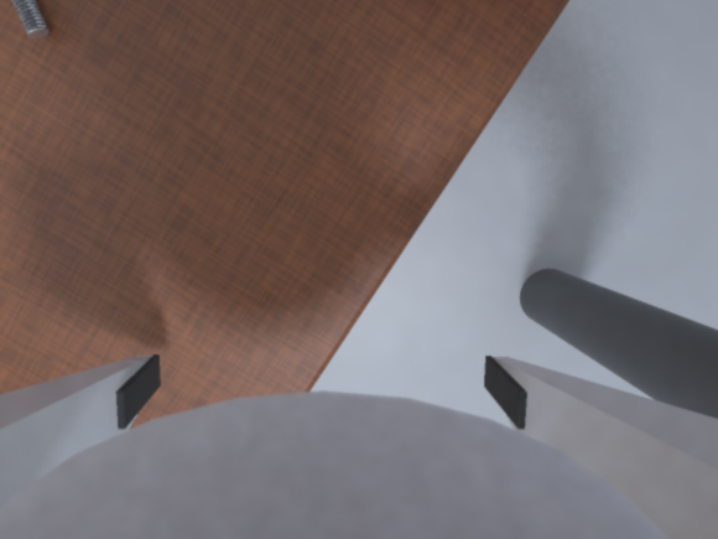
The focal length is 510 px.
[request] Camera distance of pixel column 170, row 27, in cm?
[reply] 14.5 centimetres
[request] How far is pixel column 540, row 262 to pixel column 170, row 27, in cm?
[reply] 76.8 centimetres
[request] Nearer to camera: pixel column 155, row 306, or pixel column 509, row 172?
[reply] Pixel column 155, row 306
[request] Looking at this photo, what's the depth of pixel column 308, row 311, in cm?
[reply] 16.2 centimetres
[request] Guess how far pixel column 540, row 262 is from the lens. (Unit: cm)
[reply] 83.1 centimetres
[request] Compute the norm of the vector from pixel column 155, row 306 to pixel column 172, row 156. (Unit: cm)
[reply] 4.6 centimetres
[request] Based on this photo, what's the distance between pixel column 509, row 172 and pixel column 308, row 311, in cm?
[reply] 70.6 centimetres
